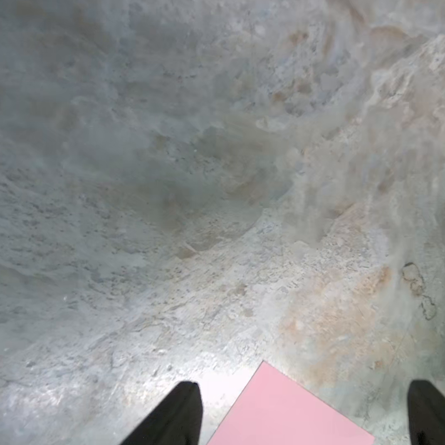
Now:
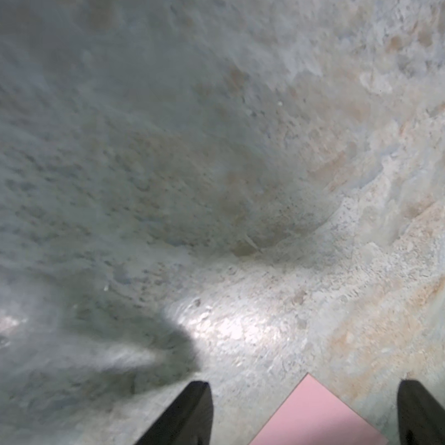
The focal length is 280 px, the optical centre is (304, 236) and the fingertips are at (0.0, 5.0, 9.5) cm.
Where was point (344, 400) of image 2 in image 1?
[308, 388]
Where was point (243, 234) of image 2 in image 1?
[183, 242]
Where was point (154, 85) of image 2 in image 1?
[107, 154]
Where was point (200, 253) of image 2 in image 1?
[151, 258]
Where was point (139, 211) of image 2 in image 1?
[104, 232]
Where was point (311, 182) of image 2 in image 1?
[231, 200]
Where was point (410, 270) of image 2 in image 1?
[346, 262]
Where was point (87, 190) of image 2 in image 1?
[70, 221]
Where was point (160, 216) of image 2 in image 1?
[119, 234]
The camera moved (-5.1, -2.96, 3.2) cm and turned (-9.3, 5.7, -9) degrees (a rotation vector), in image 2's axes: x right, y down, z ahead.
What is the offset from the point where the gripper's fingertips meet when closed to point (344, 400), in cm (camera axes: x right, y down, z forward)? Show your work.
Match in image 1: (308, 388)
Lens distortion: small
With the camera's turn undone = (308, 388) rotated by (9.3, -5.7, 9) degrees = (262, 331)
Shift in x = 262 - 344 = -82 px
Pixels from centre = 262 - 304 = -42 px
Depth = (focal length · move right - pixels from centre · move ahead) / shift = (280 · (-5.1) - (-42) · 3.2) / (-82) = (-1428 - (-134.4)) / (-82) = -1293.6 / (-82) = 15.8 cm
Right of the camera ≈ 2.3 cm
Down from the camera ≈ 8.7 cm
From the fingertips = (right, down, depth) - fingertips = (2.3, 8.7, 15.8) - (0.0, 5.0, 9.5) = (2.3, 3.7, 6.3) cm
Would the fingertips close on that exact spot? no
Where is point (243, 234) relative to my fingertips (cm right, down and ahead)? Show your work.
Match in image 1: (183, 242)
Lens distortion: small
With the camera's turn undone = (183, 242) rotated by (9.3, -5.7, 9) degrees = (150, 173)
Shift in x = 150 - 243 = -93 px
Pixels from centre = 150 - 304 = -154 px
Depth = (focal length · move right - pixels from centre · move ahead) / shift = (280 · (-5.1) - (-154) · 3.2) / (-93) = (-1428 - (-492.8)) / (-93) = -935.2 / (-93) = 10.1 cm
Right of the camera = (x - centre x) · depth / focal length = (243 - 304) · 10.1 / 280 = -2.2 cm
Down from the camera = (y - centre y) · depth / focal length = (234 - 236) · 10.1 / 280 = -0.1 cm
From the fingertips = (right, down, depth) - fingertips = (-2.2, -0.1, 10.1) - (0.0, 5.0, 9.5) = (-2.2, -5.1, 0.6) cm
Would the fingertips close on that exact spot? no
